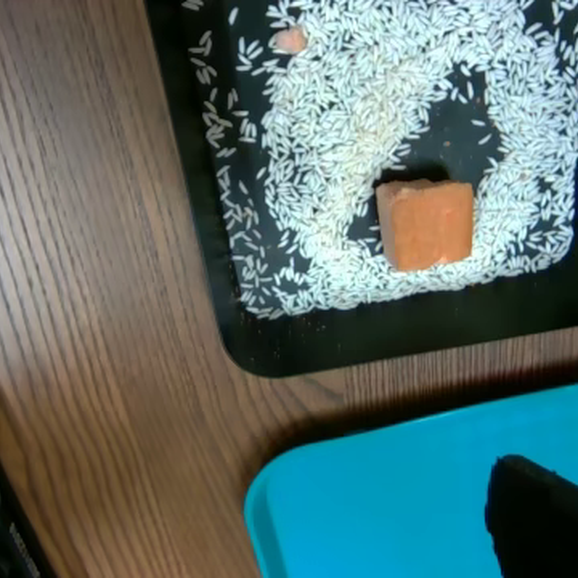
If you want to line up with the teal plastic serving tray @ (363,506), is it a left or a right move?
Right.
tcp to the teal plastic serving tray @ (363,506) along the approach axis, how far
6.4in.
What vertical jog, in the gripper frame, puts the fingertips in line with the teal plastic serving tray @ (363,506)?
7.6in down.
